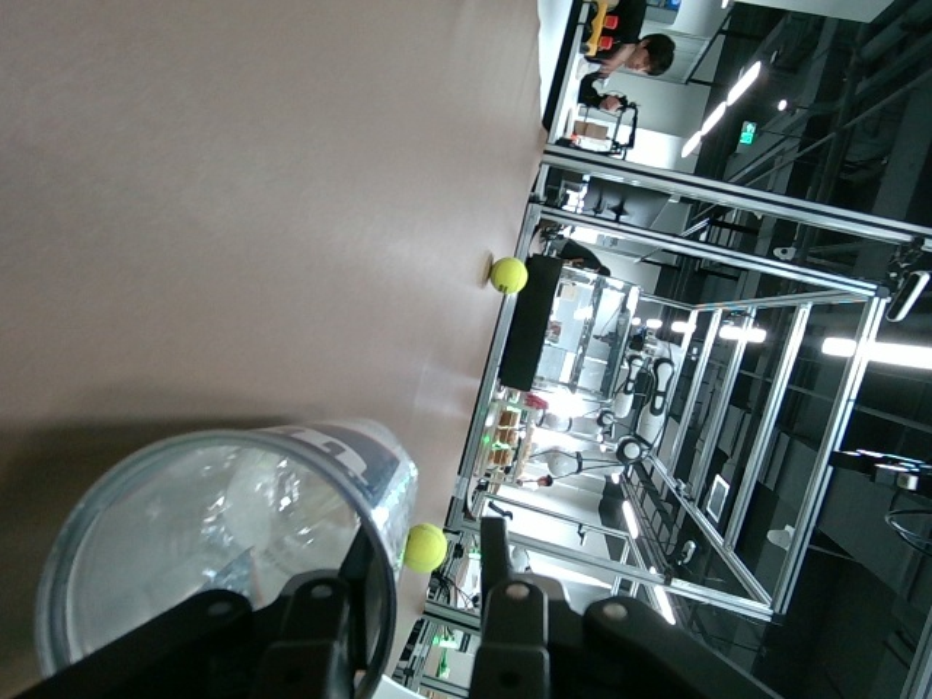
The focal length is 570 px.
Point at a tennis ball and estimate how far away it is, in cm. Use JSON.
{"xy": [425, 549], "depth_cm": 78.8}
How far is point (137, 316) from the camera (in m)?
0.17
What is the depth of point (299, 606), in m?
0.11
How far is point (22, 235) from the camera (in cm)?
12.4
